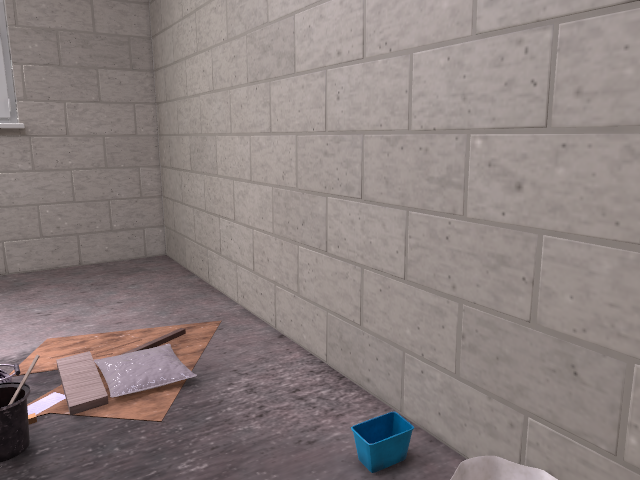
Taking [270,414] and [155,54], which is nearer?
[270,414]

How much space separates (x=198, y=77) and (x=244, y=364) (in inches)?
67.57

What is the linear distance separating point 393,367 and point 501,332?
0.49m

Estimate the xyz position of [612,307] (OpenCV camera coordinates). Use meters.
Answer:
(0.593, 0.137, 1.049)

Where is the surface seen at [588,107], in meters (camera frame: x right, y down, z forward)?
(0.542, -0.268, 1.045)

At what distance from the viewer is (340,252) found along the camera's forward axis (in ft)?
6.18

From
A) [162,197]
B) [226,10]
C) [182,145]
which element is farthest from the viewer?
[162,197]

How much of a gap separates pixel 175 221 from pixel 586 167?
9.960 ft

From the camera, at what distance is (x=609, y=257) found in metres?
1.04

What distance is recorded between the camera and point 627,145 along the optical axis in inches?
38.96

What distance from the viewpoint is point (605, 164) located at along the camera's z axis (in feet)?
3.38

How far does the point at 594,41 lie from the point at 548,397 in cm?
77.8

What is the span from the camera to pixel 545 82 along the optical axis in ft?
3.67

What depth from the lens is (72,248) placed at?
11.870 feet

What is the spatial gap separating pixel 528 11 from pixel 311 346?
4.834ft

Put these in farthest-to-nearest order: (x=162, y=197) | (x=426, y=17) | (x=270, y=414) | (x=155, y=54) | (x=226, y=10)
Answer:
(x=162, y=197) > (x=155, y=54) > (x=226, y=10) > (x=270, y=414) > (x=426, y=17)

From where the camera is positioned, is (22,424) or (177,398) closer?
(22,424)

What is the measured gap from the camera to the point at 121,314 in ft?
8.70

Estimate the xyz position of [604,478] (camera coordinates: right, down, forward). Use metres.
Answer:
(0.607, 0.509, 1.104)

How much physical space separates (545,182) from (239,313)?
183.3 cm

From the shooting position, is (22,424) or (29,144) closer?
(22,424)

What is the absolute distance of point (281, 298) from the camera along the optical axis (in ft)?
7.69

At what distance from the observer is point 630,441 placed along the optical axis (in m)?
1.05
